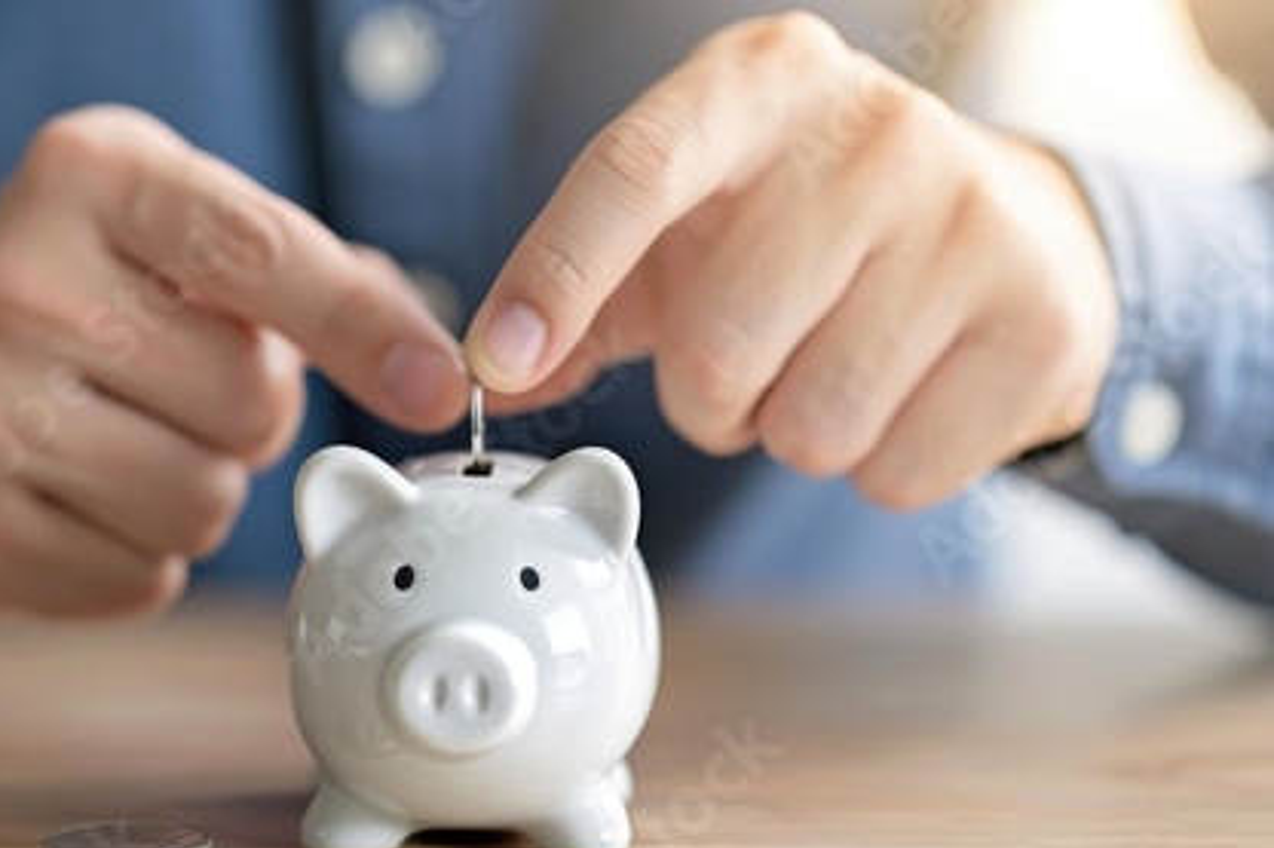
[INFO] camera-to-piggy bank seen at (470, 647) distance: 44.2 cm
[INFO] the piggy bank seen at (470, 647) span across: 5.6 cm
